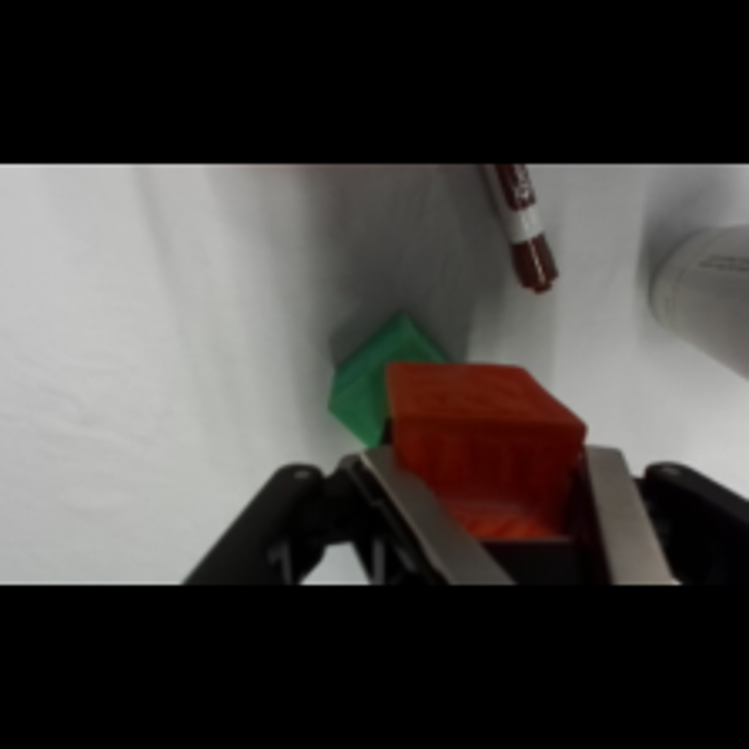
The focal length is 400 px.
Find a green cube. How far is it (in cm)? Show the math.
Pixel: (359, 389)
Opposite edges: (345, 423), (420, 329)
Span in pixels = √((420 − 345)² + (423 − 329)²) = 120 px
True span ≈ 5.8 cm
Depth = focal length × true span / span in pixels = 400 × 5.8 / 120 = 19.3 cm
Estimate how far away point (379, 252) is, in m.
0.217
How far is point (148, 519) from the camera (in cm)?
27.5
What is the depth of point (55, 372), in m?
0.237
